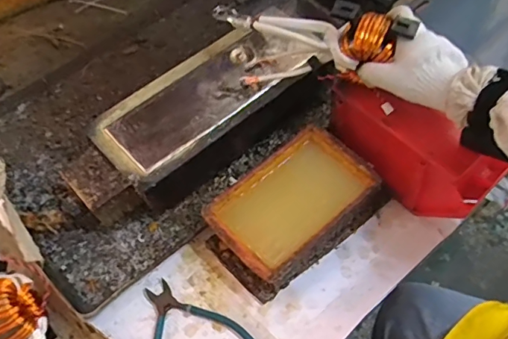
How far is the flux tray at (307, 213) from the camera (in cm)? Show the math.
Opposite edges: (224, 266), (358, 156)
Actual size ≈ 22.8 cm
Apparent size = sqrt((358 - 224)^2 + (266 - 156)^2) = 173 px
Focal length ≈ 470 px
Depth = focal length * actual size / apparent size = 470 * 22.8 / 173 = 61.9 cm
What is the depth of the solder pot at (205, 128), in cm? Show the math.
Opposite edges: (64, 178), (255, 35)
Actual size ≈ 34.2 cm
Apparent size = sqrt((255 - 64)^2 + (178 - 35)^2) = 239 px
Depth = focal length * actual size / apparent size = 470 * 34.2 / 239 = 67.3 cm
